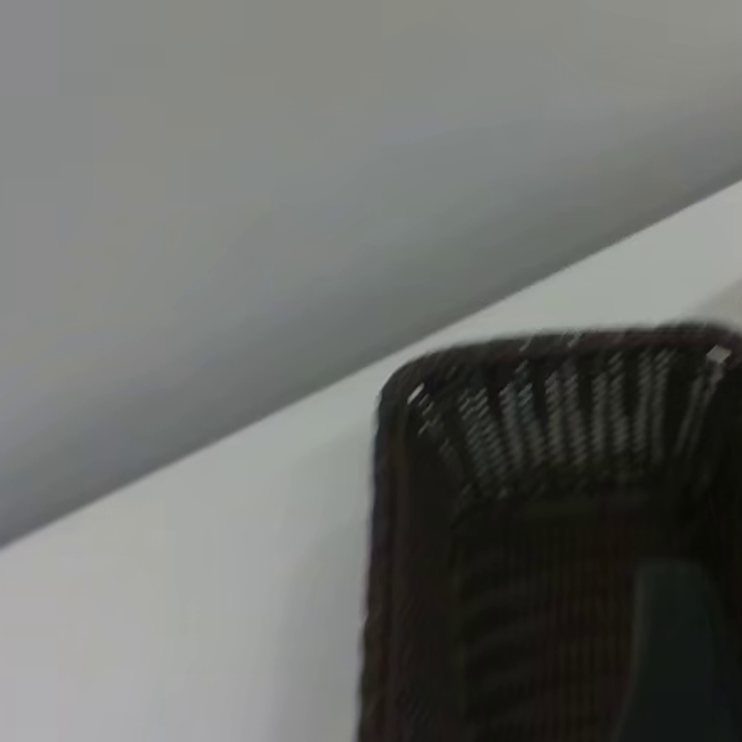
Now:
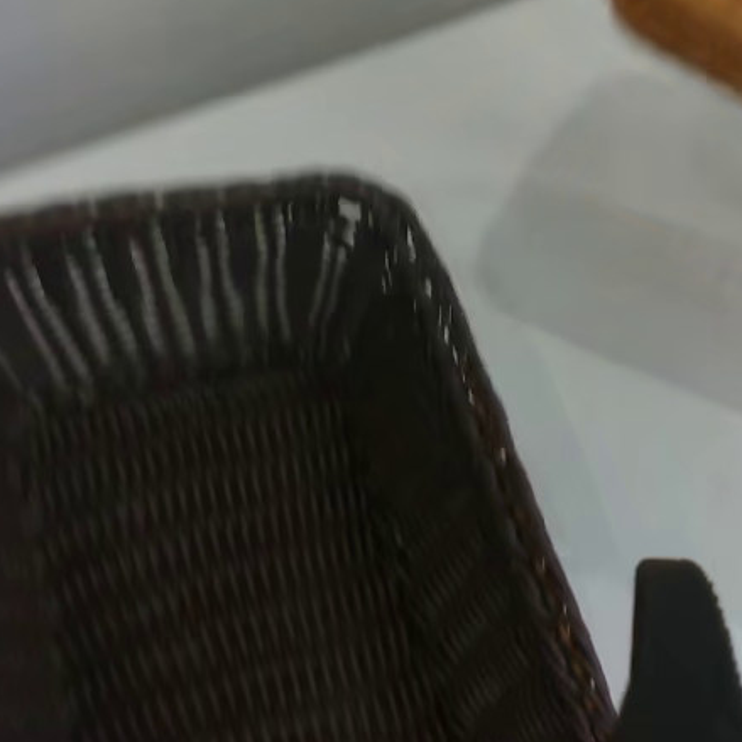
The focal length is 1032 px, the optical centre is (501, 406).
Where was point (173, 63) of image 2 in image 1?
[446, 290]
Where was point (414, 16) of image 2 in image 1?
[636, 222]
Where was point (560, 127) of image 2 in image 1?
out of view
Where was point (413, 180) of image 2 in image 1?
hidden
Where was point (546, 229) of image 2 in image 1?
out of view
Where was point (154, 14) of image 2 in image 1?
[431, 256]
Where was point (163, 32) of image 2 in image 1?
[437, 269]
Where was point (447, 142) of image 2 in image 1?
hidden
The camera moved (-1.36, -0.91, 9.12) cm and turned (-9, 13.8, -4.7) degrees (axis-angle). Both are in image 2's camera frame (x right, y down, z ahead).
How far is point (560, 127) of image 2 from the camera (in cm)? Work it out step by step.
Same point in image 1: out of view, so can't triangulate
Estimated depth ≈ 59.6 cm
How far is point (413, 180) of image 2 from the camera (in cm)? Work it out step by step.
Same point in image 1: hidden, so can't triangulate
Estimated depth ≈ 56.3 cm
